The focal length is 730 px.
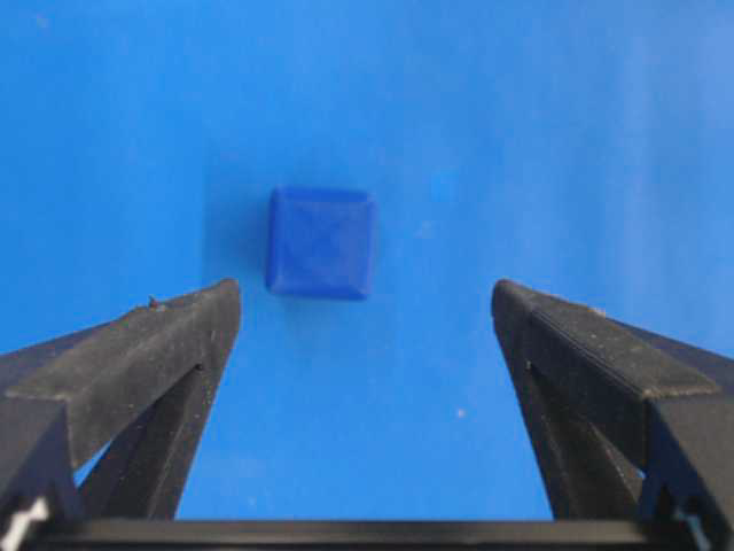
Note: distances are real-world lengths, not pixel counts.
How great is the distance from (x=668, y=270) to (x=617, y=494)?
7.69 inches

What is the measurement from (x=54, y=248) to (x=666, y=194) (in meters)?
0.244

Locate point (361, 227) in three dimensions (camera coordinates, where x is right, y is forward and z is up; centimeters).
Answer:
(0.3, 24.7, 1.5)

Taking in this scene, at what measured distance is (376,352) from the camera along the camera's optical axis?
0.959ft

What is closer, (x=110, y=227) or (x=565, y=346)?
(x=565, y=346)

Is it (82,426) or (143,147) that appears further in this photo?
(143,147)

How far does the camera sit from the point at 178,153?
28.5cm

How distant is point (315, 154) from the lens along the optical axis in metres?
0.287

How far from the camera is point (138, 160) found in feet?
0.932

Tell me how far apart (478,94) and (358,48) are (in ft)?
0.167

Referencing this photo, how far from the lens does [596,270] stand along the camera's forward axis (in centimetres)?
29.5

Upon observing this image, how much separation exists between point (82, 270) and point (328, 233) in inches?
4.17

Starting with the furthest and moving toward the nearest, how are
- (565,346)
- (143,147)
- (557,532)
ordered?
(143,147)
(565,346)
(557,532)

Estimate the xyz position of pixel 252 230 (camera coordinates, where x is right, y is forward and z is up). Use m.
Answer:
(-0.040, 0.287, 0.016)

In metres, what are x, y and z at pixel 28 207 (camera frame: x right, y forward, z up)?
(-0.127, 0.283, 0.025)

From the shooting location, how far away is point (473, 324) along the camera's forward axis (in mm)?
294

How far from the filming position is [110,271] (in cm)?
28.6

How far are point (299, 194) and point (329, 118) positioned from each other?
0.053 metres

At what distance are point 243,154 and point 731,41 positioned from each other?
0.659 ft

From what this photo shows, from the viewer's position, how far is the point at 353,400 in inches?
11.53

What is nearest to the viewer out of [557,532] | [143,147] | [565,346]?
[557,532]

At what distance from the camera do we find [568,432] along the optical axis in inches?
5.23

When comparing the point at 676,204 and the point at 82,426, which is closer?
the point at 82,426
